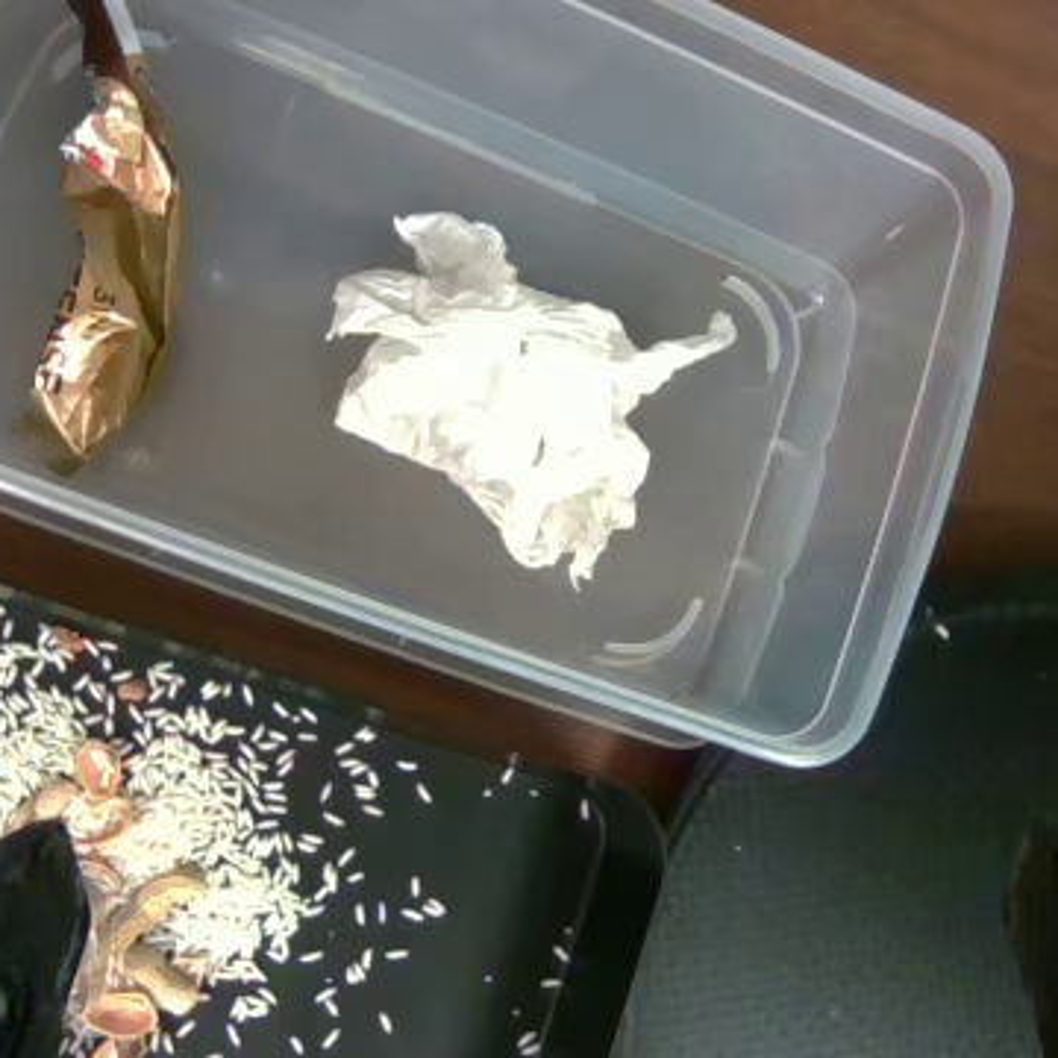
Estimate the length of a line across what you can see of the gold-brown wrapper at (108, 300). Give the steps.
Real span ≈ 13.1 cm
Opposite edges: (88, 460), (140, 61)
Span in pixels = √((140 - 88)² + (460 - 61)²) = 402 px
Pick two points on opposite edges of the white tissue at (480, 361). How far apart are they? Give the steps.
Real span ≈ 11.2 cm
Opposite edges: (338, 285), (648, 452)
Span in pixels = √((648 - 338)² + (452 - 285)²) = 352 px
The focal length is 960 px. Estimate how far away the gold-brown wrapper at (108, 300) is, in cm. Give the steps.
Depth = focal length × real span / span in pixels = 960 × 13.1 / 402 = 31.3 cm
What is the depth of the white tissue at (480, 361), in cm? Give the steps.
Depth = focal length × real span / span in pixels = 960 × 11.2 / 352 = 30.5 cm
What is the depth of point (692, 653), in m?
0.341
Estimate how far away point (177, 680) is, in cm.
31.3
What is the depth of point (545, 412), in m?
0.298
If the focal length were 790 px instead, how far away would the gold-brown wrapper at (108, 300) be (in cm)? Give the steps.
Depth = focal length × real span / span in pixels = 790 × 13.1 / 402 = 25.7 cm
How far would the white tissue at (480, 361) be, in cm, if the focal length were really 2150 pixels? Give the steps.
Depth = focal length × real span / span in pixels = 2150 × 11.2 / 352 = 68.4 cm
